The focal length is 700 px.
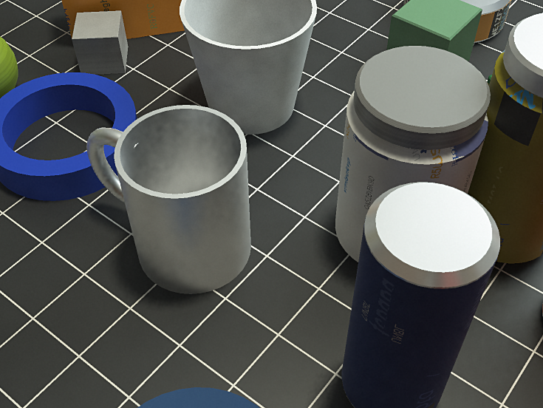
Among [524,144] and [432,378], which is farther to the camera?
[524,144]

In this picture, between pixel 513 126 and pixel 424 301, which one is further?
pixel 513 126

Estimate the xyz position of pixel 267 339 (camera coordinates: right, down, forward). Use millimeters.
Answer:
(-2, 76, 392)

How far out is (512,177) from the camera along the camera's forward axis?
0.368 metres

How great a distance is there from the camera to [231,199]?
36.7cm

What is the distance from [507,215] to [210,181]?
176 mm

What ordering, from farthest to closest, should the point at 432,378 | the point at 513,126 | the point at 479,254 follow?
1. the point at 513,126
2. the point at 432,378
3. the point at 479,254

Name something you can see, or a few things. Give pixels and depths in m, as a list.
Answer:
- mug (187,224): 0.363 m
- can (414,298): 0.267 m
- cup (250,71): 0.445 m
- block (435,24): 0.505 m

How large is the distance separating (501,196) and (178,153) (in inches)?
7.33

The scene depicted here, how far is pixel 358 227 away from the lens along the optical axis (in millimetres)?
397

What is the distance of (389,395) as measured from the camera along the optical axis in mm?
330

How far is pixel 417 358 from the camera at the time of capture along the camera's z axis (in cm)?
30.0

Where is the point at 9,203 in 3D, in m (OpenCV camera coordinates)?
(-0.172, 0.000, 0.459)

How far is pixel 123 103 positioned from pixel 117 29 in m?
0.073

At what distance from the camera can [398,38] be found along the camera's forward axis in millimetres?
522

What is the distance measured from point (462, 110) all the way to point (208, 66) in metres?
0.183

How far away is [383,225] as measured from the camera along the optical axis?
273 mm

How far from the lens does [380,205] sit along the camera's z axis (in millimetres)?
280
